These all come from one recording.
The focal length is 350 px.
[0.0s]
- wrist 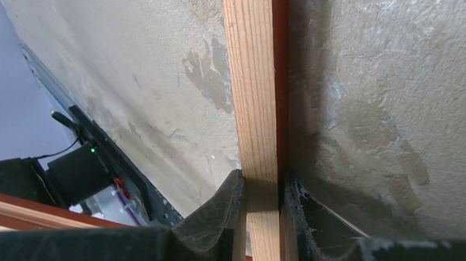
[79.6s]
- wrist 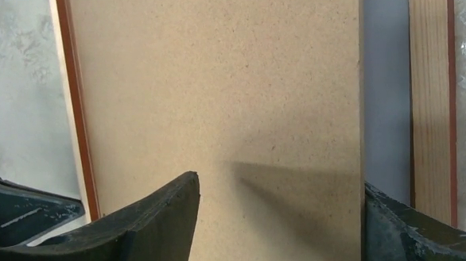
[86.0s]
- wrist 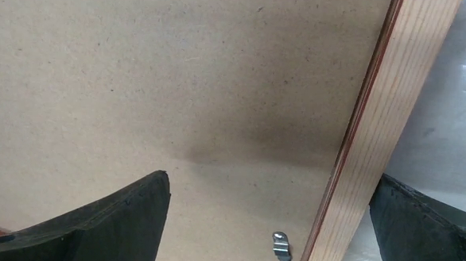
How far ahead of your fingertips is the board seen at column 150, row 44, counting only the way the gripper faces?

34 mm

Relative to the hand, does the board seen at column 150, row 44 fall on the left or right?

left

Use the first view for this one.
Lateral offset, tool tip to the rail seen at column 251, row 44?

left by 4 mm

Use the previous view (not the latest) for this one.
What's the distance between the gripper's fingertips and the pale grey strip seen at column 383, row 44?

85 mm

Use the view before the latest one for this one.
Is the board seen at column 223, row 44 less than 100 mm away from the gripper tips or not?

yes

